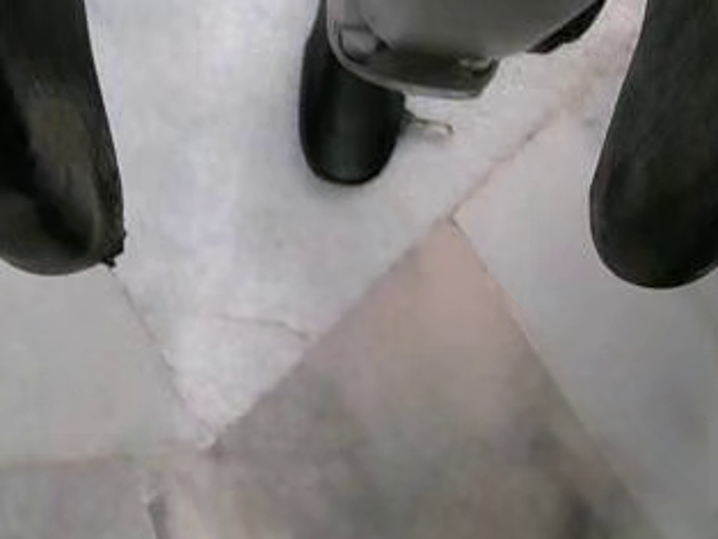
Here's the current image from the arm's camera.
further back: the marble floor at <300, 521> or the point at <705, 208> ... the marble floor at <300, 521>
the point at <556, 204> range from camera ... 647 millimeters
point-to-point distance the point at <561, 76>–the marble floor at <300, 521> ... 360 millimeters
true distance the point at <387, 476> to the point at <174, 330> ... 179 millimeters
measured depth of the point at <174, 330> ... 617 millimeters
distance camera to the point at <561, 76> ... 648 millimeters
